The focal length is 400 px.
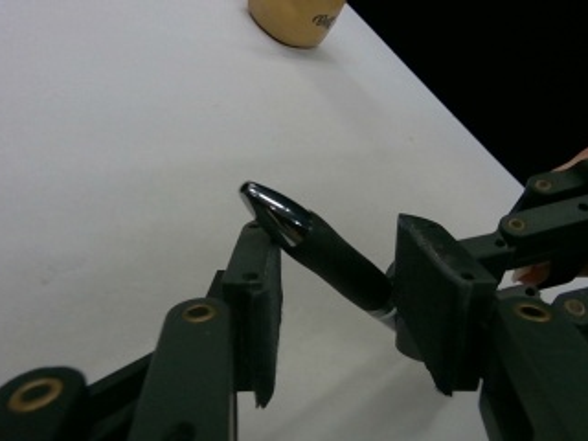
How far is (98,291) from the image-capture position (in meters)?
0.145

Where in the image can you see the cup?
[294, 15]

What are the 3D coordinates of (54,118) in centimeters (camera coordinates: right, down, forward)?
(-10.8, -4.6, 18.2)

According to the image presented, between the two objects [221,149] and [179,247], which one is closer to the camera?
[179,247]

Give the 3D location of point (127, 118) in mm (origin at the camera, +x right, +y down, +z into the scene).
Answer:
(-85, -52, 206)

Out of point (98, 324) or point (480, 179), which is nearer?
point (98, 324)

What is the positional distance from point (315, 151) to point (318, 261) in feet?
0.648

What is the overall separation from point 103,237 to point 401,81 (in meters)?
0.419

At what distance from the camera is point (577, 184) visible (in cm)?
13.6

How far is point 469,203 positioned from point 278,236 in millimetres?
322

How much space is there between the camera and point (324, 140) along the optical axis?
0.970 ft

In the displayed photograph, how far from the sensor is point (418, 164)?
1.171 feet

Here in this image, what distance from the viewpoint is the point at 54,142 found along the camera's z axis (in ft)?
0.572

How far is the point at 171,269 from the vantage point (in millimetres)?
166

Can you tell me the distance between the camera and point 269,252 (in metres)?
0.087

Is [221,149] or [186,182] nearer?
[186,182]

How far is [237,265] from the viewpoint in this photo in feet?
0.270

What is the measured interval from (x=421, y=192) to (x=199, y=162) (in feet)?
0.633
